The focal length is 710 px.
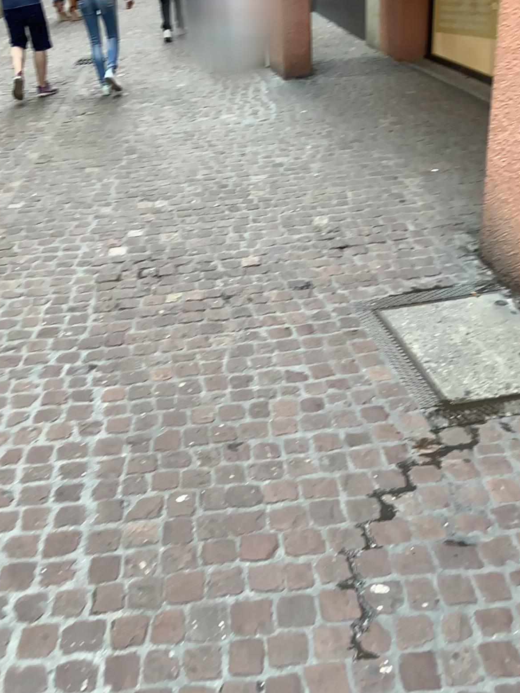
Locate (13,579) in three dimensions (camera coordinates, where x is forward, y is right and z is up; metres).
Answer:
(1.90, -0.67, -0.63)

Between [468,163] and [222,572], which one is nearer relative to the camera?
[222,572]

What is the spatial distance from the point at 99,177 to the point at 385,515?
12.0 ft

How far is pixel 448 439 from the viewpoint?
7.55ft

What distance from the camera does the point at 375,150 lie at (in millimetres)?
4937

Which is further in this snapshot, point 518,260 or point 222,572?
point 518,260

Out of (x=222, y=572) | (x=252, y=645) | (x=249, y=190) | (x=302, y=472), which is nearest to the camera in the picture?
(x=252, y=645)

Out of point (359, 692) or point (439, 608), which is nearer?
point (359, 692)

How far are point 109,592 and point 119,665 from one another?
22cm

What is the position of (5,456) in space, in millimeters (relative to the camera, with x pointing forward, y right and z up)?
(2362, -854, -370)

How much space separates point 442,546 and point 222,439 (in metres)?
0.81

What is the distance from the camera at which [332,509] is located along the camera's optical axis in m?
2.06

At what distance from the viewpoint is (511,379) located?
256 cm

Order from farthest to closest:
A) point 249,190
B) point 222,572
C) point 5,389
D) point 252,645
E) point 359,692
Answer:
point 249,190, point 5,389, point 222,572, point 252,645, point 359,692

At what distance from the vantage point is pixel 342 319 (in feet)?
9.91

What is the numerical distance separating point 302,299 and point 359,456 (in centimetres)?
110

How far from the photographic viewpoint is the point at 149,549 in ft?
6.46

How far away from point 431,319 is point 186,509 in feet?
4.66

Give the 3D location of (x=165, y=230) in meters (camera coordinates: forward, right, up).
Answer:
(4.03, -0.54, 0.66)

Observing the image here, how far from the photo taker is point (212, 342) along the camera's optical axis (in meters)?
2.92

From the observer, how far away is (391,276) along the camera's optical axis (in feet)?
11.0

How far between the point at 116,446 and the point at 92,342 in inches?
28.8

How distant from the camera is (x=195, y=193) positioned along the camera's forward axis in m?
4.51
